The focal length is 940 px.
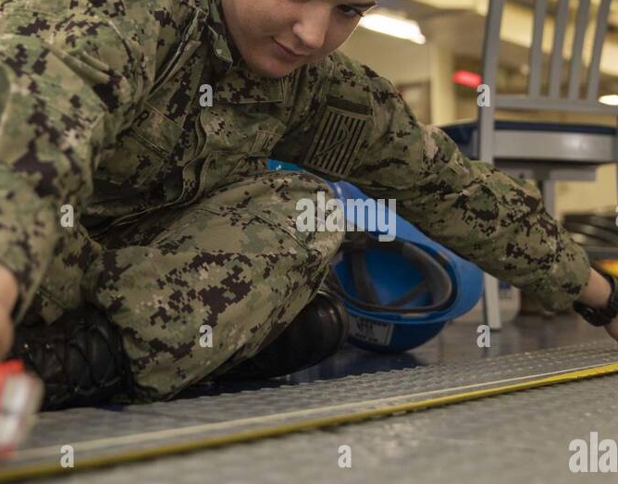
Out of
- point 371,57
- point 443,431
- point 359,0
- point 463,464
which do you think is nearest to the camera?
point 463,464

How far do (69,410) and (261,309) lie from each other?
315 millimetres

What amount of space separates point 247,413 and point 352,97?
0.63 metres

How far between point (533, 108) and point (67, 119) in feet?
7.23

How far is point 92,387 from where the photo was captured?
1.28 metres

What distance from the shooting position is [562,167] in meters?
3.05

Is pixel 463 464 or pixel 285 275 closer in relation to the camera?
pixel 463 464

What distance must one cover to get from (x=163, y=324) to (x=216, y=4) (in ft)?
1.50

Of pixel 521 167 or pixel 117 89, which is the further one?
pixel 521 167

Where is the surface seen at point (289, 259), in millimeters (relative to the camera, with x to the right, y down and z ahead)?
(-30, 27, 1445)

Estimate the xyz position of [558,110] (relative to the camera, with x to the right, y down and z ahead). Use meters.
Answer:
(0.81, -0.42, 3.03)

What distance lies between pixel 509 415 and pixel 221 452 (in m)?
0.40

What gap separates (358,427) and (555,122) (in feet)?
6.56

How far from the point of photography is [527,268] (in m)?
1.70

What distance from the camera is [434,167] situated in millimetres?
1642

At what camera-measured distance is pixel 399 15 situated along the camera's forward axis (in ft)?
27.1

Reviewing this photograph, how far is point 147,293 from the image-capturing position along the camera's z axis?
4.25 feet

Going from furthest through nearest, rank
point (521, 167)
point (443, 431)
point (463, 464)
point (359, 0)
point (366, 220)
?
1. point (521, 167)
2. point (366, 220)
3. point (359, 0)
4. point (443, 431)
5. point (463, 464)

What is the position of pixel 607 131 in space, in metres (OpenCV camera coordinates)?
(0.96, -0.35, 3.01)

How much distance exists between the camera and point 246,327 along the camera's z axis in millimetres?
1384

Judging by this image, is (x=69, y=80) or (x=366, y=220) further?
(x=366, y=220)

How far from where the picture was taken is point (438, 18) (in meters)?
8.29

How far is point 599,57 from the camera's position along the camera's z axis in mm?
3071
